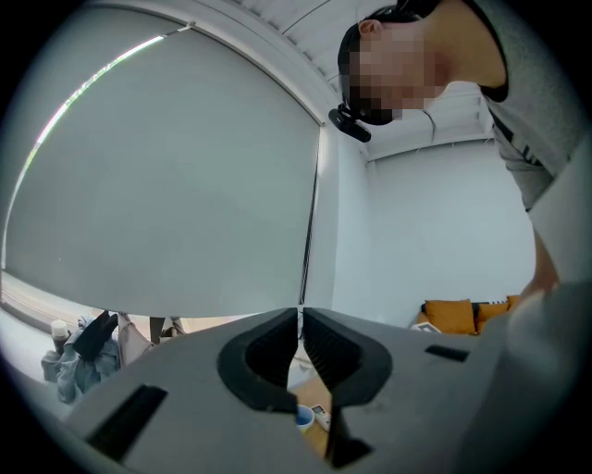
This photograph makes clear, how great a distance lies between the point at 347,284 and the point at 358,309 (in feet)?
1.503

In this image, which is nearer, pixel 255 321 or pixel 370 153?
pixel 255 321

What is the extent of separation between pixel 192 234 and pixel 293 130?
117.6cm

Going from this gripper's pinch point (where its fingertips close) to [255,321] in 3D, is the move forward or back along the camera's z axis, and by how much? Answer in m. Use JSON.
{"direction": "back", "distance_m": 0.029}

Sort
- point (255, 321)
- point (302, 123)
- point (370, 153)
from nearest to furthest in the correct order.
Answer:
point (255, 321) < point (302, 123) < point (370, 153)

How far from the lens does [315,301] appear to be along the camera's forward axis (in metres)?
0.965

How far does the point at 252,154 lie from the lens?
77.5 centimetres

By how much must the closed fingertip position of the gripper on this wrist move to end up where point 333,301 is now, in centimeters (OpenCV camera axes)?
(25.1, 39.4, 78.8)

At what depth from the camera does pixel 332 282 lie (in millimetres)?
924

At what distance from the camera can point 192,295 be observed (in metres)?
0.515

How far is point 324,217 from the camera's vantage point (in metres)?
1.110

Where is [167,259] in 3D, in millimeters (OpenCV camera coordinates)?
(-532, 94, 453)

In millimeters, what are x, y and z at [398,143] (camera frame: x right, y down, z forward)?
(1575, -1452, 1617)

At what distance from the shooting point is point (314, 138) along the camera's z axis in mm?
1316

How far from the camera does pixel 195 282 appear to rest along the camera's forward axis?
0.531m

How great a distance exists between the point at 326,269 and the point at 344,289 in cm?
25.0

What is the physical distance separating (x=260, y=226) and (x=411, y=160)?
2.364 meters

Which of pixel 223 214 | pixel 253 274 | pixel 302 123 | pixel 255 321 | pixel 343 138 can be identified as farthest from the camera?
pixel 343 138

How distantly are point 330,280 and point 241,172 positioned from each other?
2.952 ft

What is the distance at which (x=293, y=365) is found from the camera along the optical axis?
60.5cm

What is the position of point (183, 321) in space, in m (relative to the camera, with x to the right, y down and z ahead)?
(-0.506, 0.382, 0.466)

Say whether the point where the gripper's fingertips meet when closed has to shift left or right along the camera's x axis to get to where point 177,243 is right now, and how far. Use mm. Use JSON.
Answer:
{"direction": "left", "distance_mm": 513}

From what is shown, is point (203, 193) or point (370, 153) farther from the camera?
point (370, 153)

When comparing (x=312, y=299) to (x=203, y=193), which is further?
(x=312, y=299)

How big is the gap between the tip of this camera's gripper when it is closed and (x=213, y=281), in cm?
65.0

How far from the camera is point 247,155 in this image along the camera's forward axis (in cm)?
74.7

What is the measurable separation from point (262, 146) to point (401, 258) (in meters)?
1.886
